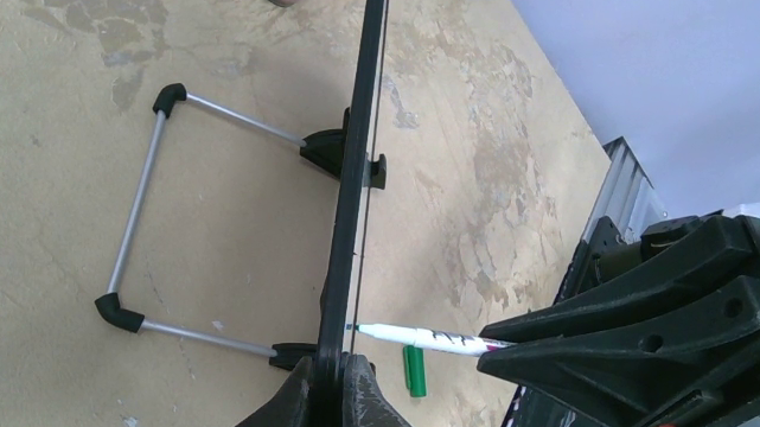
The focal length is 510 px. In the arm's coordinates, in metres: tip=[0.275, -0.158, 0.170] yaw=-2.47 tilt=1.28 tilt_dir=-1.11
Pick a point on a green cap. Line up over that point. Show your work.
Green cap: at (420, 386)
Where the gripper would land: (169, 420)
Gap right in the image ~ 0.179 m
Gap up in the image ~ 0.038 m
Image right, in the arm's axes = (cos(yaw), sin(yaw)) = (cos(-2.47), sin(-2.47)) = (-0.783, -0.622)
Image up, in the arm's axes = (-sin(yaw), cos(yaw)) = (0.622, -0.783)
Move = gap right * image right + gap up * image up = 0.179 * (-0.783, -0.622) + 0.038 * (0.622, -0.783) = (-0.117, -0.141) m
New position = tip + move = (0.275, -0.158) + (-0.117, -0.141) = (0.158, -0.299) m
Length of the move = sqrt((-0.117)**2 + (-0.141)**2) = 0.183 m
Lined up already (within 0.02 m)? 0.183 >= 0.02, so no
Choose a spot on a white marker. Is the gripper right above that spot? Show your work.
White marker: at (448, 342)
Where the gripper would land: (169, 420)
Gap right in the image ~ 0.103 m
Gap up in the image ~ 0.037 m
Image right, in the arm's axes = (cos(yaw), sin(yaw)) = (cos(-2.47), sin(-2.47)) = (-0.783, -0.622)
Image up, in the arm's axes = (-sin(yaw), cos(yaw)) = (0.622, -0.783)
Move = gap right * image right + gap up * image up = 0.103 * (-0.783, -0.622) + 0.037 * (0.622, -0.783) = (-0.058, -0.093) m
New position = tip + move = (0.275, -0.158) + (-0.058, -0.093) = (0.217, -0.251) m
Length of the move = sqrt((-0.058)**2 + (-0.093)**2) = 0.110 m
Lined up (within 0.02 m)? 0.110 >= 0.02, so no
